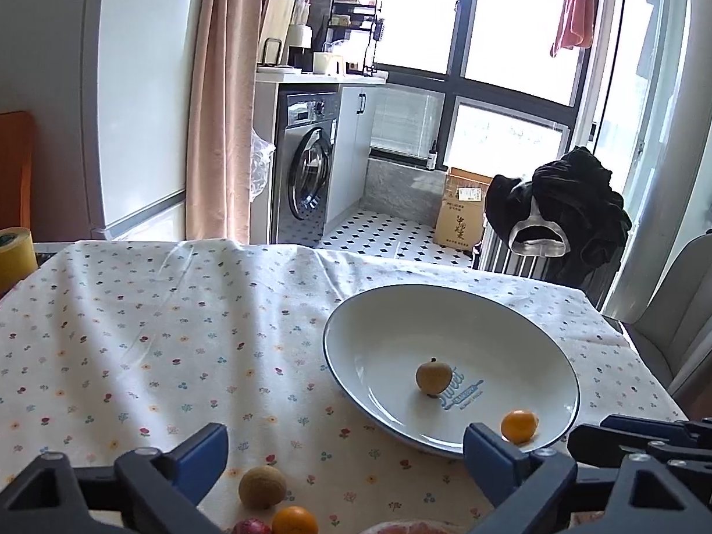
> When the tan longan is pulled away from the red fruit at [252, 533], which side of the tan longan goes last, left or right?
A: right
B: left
B
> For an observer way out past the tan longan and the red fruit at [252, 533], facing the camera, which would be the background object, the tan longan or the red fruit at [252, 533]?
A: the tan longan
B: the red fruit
B
